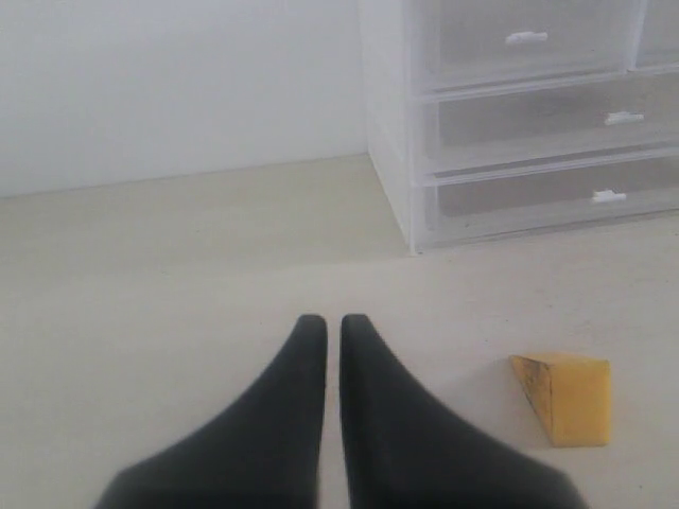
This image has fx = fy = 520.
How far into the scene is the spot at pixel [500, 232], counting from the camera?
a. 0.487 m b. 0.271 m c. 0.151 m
a
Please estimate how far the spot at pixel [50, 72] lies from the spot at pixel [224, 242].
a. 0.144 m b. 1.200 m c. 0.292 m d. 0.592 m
c
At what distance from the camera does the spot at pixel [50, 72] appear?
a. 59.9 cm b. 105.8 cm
a
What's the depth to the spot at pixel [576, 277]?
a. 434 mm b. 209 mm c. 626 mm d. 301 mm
a
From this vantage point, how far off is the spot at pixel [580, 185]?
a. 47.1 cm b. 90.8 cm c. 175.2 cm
a
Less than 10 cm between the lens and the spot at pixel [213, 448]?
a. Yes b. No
a
